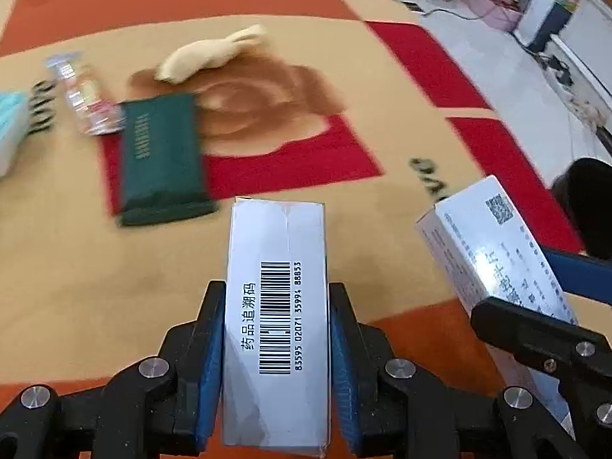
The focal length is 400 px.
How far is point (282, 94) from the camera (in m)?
0.26
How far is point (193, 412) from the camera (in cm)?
6.8
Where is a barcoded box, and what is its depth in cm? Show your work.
Position in the image: (277, 313)
Edges: (224, 326), (330, 329)
Span in the image = √((330 − 224)² + (329 − 326)²) = 106 px
Physical span ≈ 2.7 cm
Distance = focal length × physical span / span in the image = 400 × 2.7 / 106 = 10.2 cm
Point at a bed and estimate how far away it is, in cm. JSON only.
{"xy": [410, 166], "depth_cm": 24.2}
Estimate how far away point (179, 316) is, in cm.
16.9
